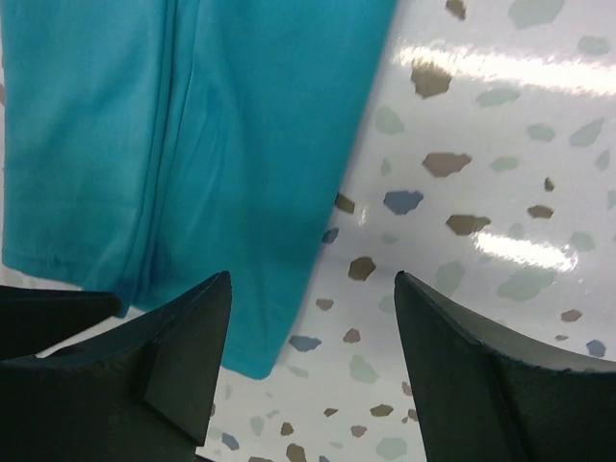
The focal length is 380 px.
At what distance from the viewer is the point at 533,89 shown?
0.157m

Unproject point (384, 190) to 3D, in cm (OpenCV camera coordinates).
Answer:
(3.4, -2.3, 18.7)

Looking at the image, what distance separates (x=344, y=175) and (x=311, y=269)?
0.053 m

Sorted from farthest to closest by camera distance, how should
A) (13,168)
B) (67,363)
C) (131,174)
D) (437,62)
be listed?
(13,168) → (131,174) → (437,62) → (67,363)

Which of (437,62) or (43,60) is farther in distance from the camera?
(43,60)

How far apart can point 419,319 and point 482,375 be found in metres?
0.044

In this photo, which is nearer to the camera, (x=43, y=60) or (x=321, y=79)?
(x=321, y=79)

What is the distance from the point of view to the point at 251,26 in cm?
17.6

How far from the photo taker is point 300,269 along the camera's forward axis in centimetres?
20.5

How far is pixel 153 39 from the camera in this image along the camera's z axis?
187 millimetres

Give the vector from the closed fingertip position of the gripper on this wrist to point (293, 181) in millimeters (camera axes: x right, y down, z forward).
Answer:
(-10, -46, 42)

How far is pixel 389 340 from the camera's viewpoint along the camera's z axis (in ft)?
0.687

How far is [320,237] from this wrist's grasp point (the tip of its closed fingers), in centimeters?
5.1

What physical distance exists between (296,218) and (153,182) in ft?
0.269

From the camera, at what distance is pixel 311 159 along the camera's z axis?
0.186 meters

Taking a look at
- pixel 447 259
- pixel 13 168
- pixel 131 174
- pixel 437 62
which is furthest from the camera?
pixel 13 168

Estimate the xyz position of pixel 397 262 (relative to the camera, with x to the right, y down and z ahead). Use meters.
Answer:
(0.042, 0.013, 0.196)

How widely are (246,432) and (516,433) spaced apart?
0.237 m

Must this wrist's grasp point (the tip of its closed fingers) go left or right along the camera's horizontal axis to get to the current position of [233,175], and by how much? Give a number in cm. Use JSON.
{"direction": "left", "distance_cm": 4.2}

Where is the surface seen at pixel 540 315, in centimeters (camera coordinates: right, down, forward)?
(10.9, 3.8, 18.2)

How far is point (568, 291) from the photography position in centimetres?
17.6

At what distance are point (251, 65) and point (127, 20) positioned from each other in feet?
0.241

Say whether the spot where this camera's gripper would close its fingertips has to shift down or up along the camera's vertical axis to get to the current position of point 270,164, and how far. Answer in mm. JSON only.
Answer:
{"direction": "up", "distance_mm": 55}

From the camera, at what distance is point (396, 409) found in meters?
0.221

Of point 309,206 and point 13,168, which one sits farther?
point 13,168

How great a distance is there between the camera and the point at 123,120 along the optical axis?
0.211 m
